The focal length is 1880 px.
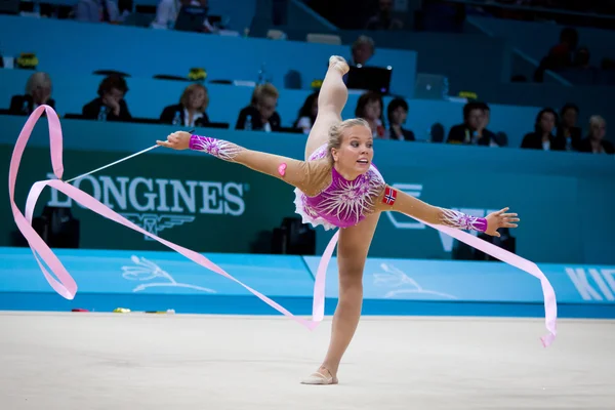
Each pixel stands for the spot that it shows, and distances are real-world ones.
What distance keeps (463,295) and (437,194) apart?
1.31 meters

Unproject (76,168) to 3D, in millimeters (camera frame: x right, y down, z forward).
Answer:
(-1788, -281, 14578)

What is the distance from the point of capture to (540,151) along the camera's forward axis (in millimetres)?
16625

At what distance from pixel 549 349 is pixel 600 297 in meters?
4.17

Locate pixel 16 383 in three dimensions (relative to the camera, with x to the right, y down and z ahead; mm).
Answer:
(-1139, 701, 7387)

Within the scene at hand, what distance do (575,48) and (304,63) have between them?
21.5 feet

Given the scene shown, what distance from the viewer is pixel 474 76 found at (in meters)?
24.7

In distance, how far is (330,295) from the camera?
14078 mm

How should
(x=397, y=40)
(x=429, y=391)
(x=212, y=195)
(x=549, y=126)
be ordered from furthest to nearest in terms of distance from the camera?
(x=397, y=40) → (x=549, y=126) → (x=212, y=195) → (x=429, y=391)

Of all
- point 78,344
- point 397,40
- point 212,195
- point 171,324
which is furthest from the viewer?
point 397,40

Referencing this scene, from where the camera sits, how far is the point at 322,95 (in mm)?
10328

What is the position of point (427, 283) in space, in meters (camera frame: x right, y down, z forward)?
(0.93, 0.61, 14.59)

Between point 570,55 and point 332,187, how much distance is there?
1763cm

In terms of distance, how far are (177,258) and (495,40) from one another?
438 inches

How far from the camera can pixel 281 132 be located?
15.5 meters

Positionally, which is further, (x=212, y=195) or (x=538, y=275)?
(x=212, y=195)

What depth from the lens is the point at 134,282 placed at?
13.6 metres

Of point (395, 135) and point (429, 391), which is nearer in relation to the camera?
point (429, 391)

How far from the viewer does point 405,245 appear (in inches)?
618

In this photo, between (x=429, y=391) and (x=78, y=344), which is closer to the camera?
(x=429, y=391)

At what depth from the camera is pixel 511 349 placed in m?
10.8

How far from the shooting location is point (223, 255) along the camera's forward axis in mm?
14422

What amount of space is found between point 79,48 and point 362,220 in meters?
11.3
